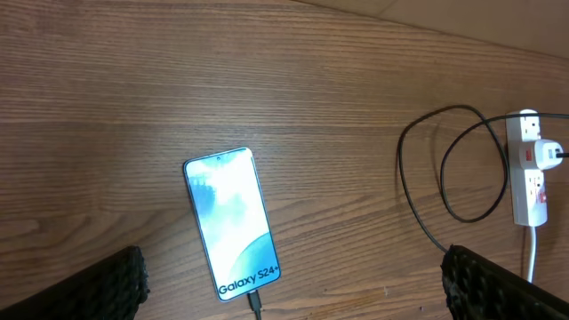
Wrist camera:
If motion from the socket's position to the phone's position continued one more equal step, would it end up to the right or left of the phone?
left
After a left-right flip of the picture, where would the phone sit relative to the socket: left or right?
right
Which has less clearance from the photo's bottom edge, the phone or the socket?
the phone
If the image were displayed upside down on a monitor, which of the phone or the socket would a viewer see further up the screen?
the phone
